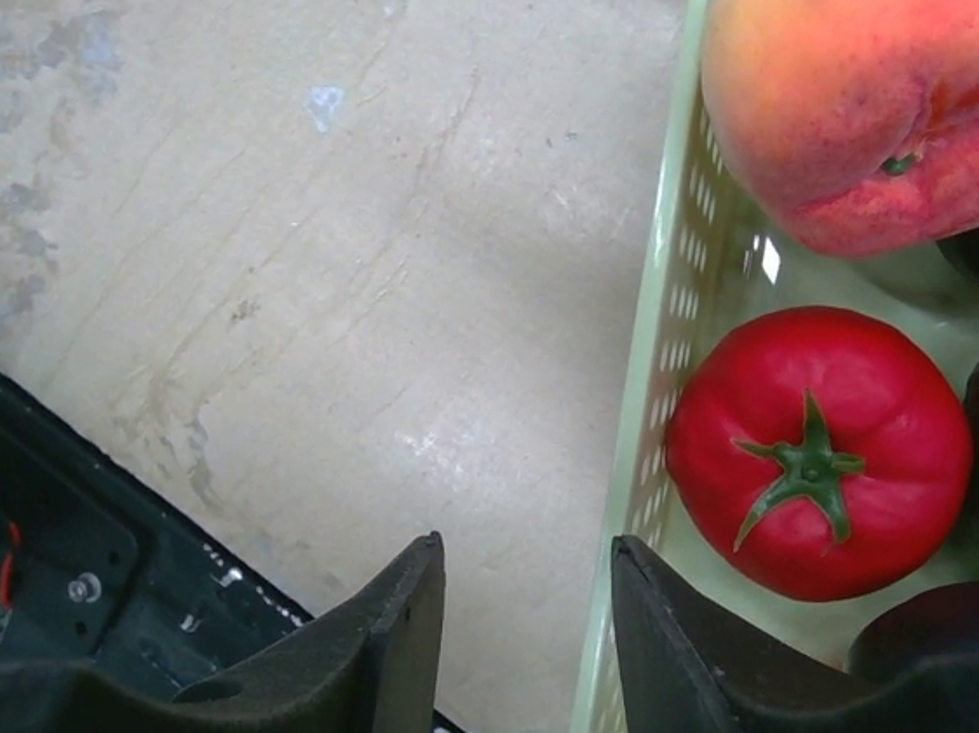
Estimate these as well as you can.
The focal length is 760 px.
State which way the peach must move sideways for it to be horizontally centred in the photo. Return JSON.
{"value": "left"}
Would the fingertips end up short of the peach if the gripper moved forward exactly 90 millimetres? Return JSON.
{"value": false}
